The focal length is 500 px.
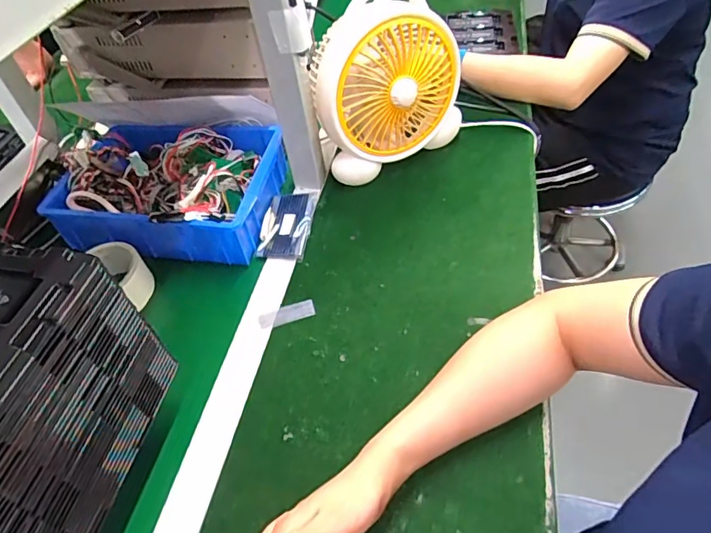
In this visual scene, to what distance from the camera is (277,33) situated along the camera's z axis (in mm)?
549

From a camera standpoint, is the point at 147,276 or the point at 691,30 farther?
the point at 691,30

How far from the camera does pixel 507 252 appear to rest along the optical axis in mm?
621

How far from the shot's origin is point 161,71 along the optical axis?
770mm

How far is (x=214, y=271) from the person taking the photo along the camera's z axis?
27.86 inches

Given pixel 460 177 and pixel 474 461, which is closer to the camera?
pixel 474 461

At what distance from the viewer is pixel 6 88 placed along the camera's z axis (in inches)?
28.45

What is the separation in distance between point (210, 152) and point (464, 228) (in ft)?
1.242

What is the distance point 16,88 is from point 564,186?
3.346ft

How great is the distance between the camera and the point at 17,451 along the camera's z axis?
333 mm

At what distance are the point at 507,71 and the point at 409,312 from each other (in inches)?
18.19

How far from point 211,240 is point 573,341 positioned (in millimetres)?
428

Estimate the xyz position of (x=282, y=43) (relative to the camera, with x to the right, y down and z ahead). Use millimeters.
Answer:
(-85, -260, 556)

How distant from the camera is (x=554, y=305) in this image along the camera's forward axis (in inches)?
18.77

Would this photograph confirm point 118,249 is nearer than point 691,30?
Yes

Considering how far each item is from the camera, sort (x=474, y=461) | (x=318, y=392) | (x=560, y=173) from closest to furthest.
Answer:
(x=474, y=461) → (x=318, y=392) → (x=560, y=173)

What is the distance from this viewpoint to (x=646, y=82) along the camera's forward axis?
90.4cm

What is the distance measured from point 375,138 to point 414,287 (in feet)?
0.921

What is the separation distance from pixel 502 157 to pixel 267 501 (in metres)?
0.536

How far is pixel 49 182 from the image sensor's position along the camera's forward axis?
0.742 metres

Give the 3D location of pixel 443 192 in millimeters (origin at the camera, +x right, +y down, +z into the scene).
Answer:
(122, -105, 693)

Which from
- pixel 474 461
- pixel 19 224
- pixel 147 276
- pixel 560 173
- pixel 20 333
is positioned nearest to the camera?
pixel 20 333

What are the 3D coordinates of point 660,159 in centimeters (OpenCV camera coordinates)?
(62.0, -22.0, 101.8)
